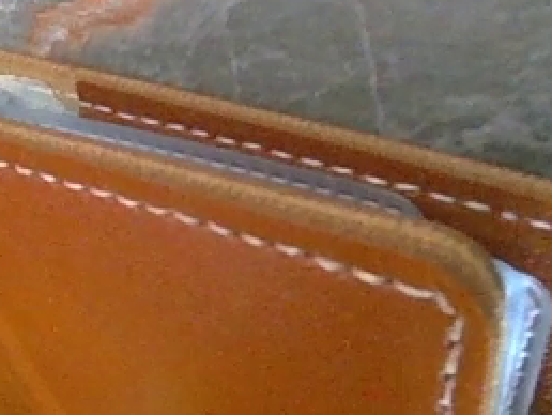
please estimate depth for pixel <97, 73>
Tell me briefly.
3.4 inches.
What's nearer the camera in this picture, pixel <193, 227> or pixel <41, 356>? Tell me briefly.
Going with pixel <193, 227>.
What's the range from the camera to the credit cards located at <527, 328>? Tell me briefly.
The camera is 2.6 inches from the credit cards located at <527, 328>.
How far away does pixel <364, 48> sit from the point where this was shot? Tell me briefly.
It's about 2.8 inches away.
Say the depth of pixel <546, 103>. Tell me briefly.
Close to 2.6 inches.
